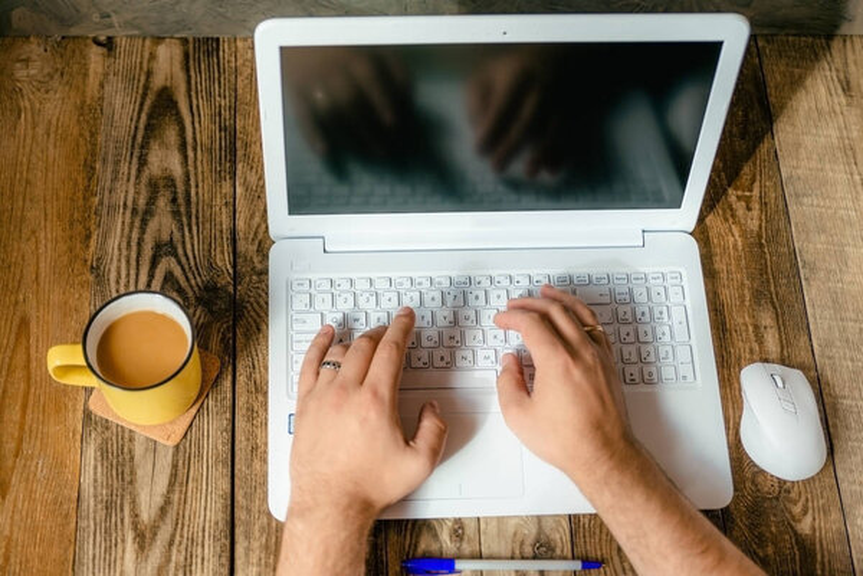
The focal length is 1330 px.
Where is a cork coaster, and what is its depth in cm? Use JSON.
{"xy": [167, 428], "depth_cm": 113.0}
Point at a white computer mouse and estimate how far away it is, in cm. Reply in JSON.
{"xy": [781, 422], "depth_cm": 109.4}
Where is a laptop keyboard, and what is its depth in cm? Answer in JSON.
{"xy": [475, 331], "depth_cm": 114.8}
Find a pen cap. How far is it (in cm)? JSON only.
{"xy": [430, 566], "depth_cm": 110.1}
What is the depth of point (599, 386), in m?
1.083
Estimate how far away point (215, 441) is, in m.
1.135
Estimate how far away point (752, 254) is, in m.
1.222
